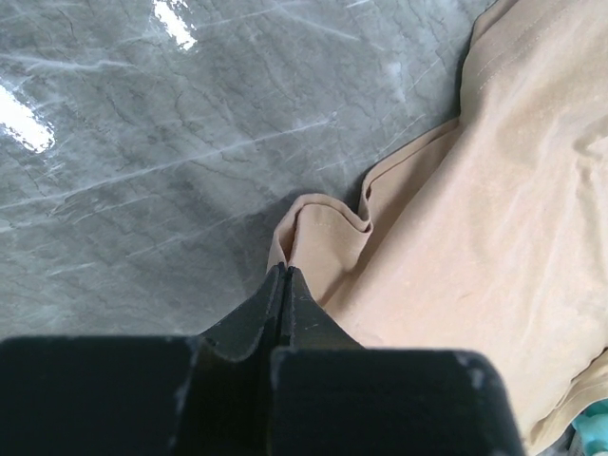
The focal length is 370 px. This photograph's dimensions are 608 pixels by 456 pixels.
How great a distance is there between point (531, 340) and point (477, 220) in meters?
0.222

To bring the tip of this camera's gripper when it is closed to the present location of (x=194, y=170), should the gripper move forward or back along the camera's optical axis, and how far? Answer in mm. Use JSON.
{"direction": "forward", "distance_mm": 22}

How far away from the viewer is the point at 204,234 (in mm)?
188

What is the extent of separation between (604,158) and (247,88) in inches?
11.30

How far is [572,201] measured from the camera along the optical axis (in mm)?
304

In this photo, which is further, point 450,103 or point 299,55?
point 450,103

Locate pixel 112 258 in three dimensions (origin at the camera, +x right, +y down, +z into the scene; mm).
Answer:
(-90, 13, 174)

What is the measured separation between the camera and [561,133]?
252 millimetres

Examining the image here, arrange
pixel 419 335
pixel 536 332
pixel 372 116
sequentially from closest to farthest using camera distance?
pixel 372 116, pixel 419 335, pixel 536 332

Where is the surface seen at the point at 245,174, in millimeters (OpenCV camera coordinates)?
(-28, -28, 183)

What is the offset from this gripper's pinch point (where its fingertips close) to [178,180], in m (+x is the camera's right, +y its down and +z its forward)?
(-0.051, -0.040, 0.021)

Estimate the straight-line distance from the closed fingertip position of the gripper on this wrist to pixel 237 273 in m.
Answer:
0.066

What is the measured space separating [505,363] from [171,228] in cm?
38.8

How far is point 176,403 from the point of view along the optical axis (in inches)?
1.27

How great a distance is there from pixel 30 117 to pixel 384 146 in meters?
0.165

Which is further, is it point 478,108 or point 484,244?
point 484,244

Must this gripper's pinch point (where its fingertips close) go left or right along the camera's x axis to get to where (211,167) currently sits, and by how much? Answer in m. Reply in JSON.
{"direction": "left", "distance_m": 0.037}

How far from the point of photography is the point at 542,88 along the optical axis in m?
0.221

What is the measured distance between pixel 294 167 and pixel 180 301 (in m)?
0.094

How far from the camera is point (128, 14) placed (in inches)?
5.33

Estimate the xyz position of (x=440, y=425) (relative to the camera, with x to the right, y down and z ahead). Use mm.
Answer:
(11, 16, 30)

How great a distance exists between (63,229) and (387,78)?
6.68 inches

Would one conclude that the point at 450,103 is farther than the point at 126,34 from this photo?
Yes

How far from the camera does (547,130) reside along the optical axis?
24.3 centimetres

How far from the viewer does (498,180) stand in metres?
0.253

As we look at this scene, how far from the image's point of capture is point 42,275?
164mm

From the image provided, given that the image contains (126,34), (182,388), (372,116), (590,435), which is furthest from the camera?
(590,435)
